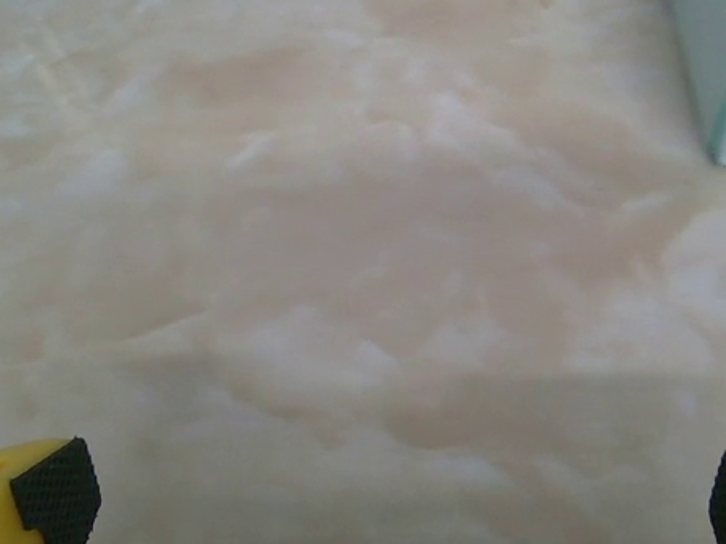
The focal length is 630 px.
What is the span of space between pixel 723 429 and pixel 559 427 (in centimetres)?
3.4

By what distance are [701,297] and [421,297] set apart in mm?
67

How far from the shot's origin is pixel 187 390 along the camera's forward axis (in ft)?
0.512

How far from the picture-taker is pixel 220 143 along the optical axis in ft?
0.667

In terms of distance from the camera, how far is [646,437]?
13.2cm

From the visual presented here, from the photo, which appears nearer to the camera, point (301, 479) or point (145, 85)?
point (301, 479)

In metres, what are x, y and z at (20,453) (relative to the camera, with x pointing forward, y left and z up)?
(0.088, 0.046, -0.024)

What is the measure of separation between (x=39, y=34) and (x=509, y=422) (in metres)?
0.238

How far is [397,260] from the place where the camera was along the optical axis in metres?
0.167

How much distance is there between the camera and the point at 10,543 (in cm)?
8.0

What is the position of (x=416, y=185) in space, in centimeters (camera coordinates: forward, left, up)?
(18.0, -1.6, 2.5)

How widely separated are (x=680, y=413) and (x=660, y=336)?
0.061ft

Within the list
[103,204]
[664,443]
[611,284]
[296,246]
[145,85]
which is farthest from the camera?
[145,85]

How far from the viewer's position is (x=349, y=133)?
0.197 metres

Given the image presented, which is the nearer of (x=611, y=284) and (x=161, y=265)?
(x=611, y=284)

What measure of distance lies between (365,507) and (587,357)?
0.060 metres

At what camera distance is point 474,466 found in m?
0.135

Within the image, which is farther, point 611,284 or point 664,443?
point 611,284

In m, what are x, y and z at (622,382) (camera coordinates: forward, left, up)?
(0.139, -0.058, -0.025)

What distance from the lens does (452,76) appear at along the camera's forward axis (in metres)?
0.204

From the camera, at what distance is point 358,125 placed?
0.649 feet

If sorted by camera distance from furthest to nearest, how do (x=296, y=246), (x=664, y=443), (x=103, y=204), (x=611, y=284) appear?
(x=103, y=204)
(x=296, y=246)
(x=611, y=284)
(x=664, y=443)

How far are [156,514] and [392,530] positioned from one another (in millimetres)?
52
